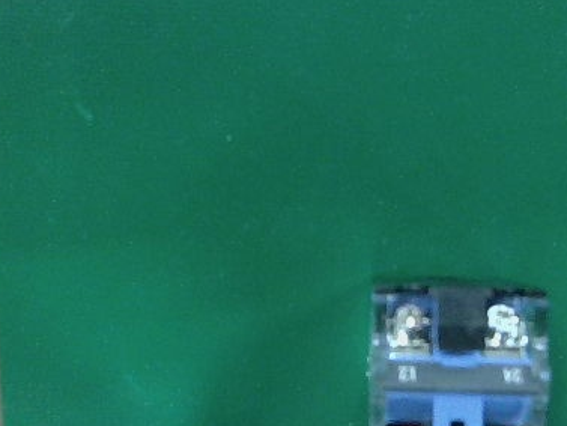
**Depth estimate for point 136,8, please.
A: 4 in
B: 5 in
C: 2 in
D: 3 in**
B: 5 in

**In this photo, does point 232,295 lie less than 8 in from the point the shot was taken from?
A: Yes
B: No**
A: Yes

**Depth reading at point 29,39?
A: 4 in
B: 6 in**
B: 6 in

